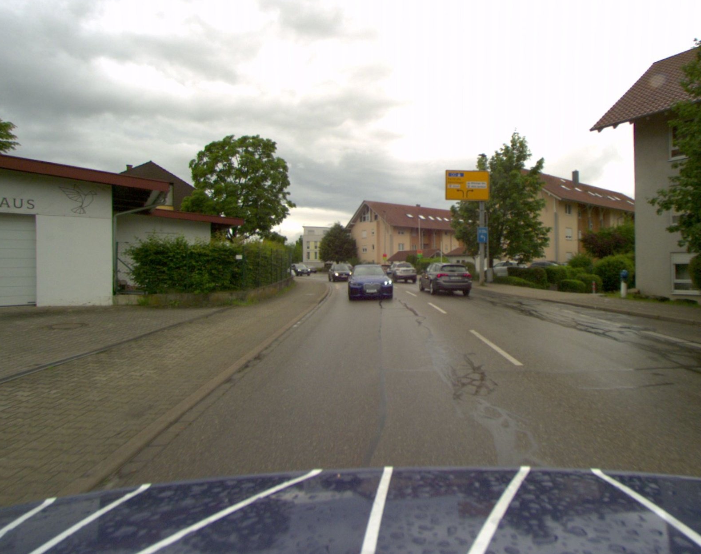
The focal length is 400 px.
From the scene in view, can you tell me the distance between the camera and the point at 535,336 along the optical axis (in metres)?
8.47

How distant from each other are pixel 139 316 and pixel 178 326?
6.20 ft

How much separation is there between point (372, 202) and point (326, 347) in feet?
218

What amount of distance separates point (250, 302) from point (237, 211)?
1377 cm

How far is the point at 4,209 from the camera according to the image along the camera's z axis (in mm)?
11314

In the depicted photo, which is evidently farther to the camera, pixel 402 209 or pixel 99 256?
pixel 402 209

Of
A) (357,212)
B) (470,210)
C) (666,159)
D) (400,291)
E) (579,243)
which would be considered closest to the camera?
(666,159)

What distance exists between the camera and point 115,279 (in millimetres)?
12573

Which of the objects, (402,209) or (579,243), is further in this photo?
(402,209)

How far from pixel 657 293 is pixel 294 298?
15604mm

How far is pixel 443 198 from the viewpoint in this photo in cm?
2393

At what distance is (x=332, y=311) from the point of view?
1383 cm

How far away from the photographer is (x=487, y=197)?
77.7 ft

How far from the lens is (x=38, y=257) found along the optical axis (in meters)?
11.7

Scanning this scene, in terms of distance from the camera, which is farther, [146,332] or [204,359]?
[146,332]

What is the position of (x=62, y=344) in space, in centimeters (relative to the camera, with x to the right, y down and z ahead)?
(-547, 128, 845)

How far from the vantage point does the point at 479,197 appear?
77.7 feet

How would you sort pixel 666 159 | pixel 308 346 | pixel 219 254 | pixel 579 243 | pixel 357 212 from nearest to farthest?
pixel 308 346 → pixel 219 254 → pixel 666 159 → pixel 579 243 → pixel 357 212

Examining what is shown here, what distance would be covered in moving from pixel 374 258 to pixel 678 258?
58.3 meters

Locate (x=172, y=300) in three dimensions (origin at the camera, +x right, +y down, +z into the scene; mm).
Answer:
(-5415, 702, 13215)

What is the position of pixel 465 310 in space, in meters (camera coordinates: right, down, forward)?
(3.88, 1.11, 13.15)

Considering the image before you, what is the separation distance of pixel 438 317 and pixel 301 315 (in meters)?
4.40

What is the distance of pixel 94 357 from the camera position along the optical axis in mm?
7340
